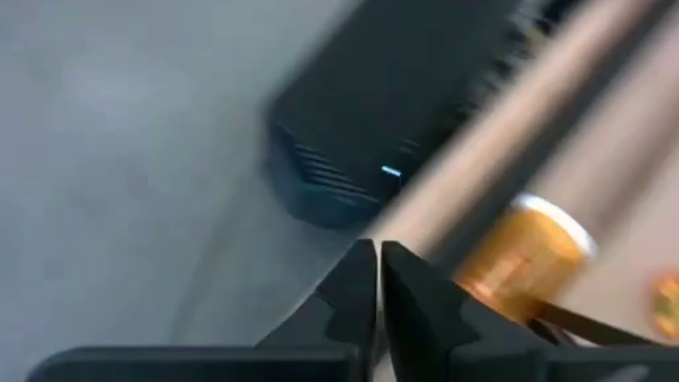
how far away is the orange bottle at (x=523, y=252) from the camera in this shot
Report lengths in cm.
25.1 cm

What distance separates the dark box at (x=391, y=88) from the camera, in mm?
621 mm

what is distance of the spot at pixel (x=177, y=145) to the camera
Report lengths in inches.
39.6 in

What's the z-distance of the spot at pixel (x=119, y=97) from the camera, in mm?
1009 mm

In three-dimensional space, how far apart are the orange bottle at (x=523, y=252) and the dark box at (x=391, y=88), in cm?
41.6 cm

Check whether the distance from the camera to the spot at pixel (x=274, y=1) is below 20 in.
no

